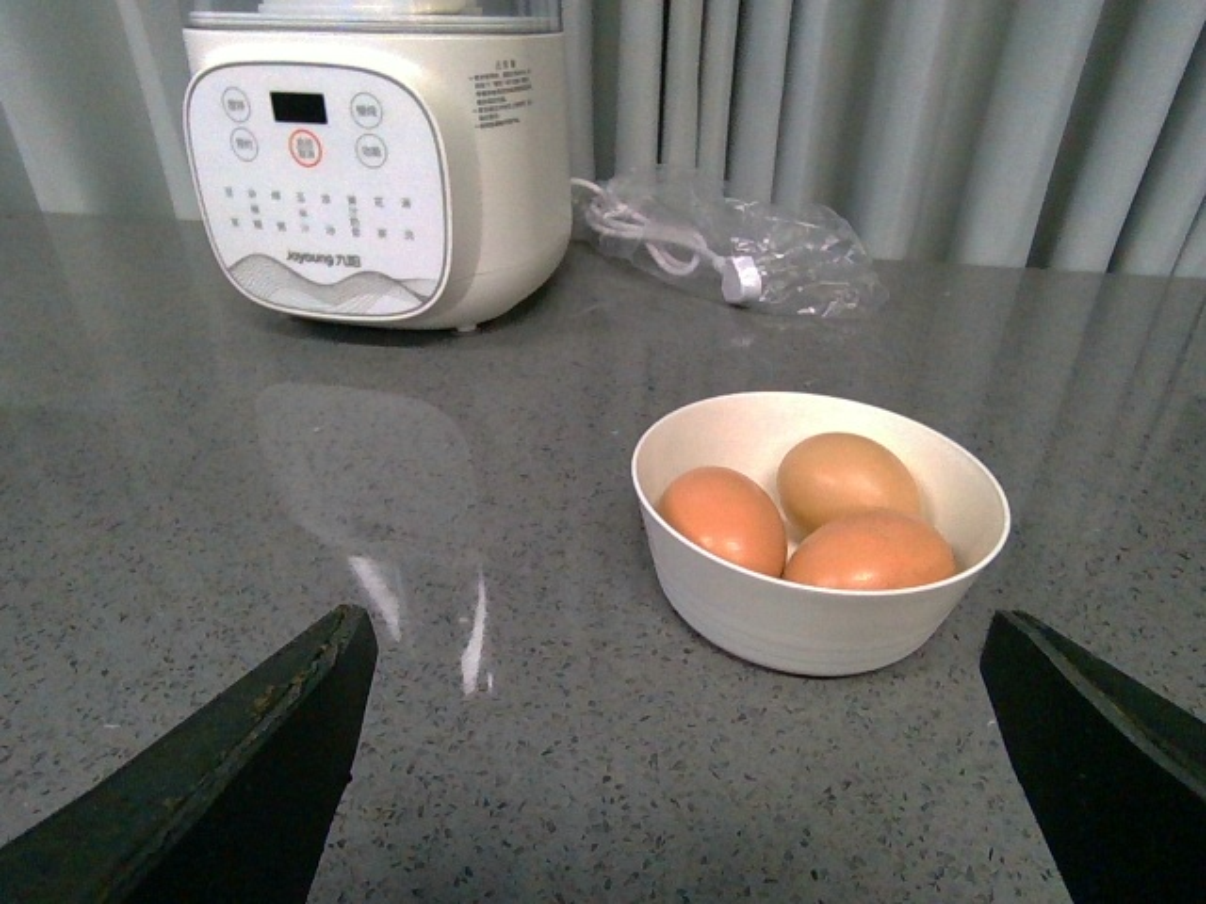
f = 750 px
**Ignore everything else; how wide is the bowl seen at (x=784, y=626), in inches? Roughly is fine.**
It measures about 4 in.

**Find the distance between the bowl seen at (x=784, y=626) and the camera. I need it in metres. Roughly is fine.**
About 0.21 m.

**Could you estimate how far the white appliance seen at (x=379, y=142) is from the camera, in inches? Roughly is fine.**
Somewhere near 15 in.

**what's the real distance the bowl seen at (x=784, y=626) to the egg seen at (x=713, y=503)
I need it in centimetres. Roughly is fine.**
Just about 5 cm.

